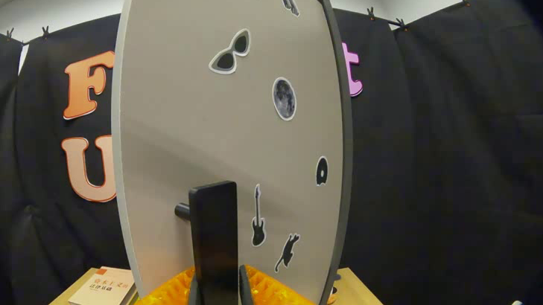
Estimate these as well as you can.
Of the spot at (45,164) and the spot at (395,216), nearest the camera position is the spot at (45,164).
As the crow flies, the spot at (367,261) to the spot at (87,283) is 116.2 centimetres.
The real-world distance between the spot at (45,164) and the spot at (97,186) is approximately 29.2 centimetres.
